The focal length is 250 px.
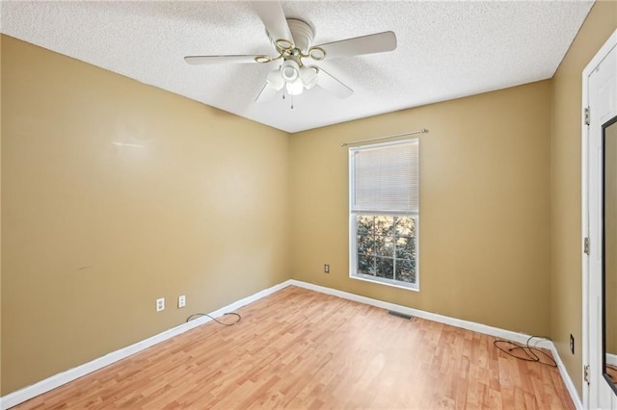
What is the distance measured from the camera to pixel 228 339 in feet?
8.23

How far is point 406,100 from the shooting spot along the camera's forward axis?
9.08ft

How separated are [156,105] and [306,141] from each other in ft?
6.77

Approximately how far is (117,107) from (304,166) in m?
2.39

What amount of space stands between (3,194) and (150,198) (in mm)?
909

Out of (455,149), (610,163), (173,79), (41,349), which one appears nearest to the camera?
(610,163)

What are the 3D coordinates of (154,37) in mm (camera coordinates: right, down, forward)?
(-1040, -1137, 1702)

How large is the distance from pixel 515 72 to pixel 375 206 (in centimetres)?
187

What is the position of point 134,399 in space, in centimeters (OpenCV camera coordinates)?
(-121, 136, 175)

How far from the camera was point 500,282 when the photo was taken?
2.49m

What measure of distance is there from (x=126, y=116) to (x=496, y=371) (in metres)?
3.77

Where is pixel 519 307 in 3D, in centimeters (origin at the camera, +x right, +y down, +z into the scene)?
(200, 98, 240)

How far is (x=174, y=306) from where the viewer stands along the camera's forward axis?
259 cm

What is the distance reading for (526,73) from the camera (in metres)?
2.16

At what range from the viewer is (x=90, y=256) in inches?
80.5

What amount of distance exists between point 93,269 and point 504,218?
373 centimetres

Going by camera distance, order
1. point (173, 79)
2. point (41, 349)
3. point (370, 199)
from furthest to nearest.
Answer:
point (370, 199) → point (173, 79) → point (41, 349)

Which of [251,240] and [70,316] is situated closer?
[70,316]

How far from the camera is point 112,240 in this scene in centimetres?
217

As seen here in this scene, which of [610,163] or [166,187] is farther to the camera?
[166,187]

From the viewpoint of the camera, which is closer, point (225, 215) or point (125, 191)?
point (125, 191)

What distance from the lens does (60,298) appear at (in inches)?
74.8

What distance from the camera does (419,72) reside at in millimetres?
2164
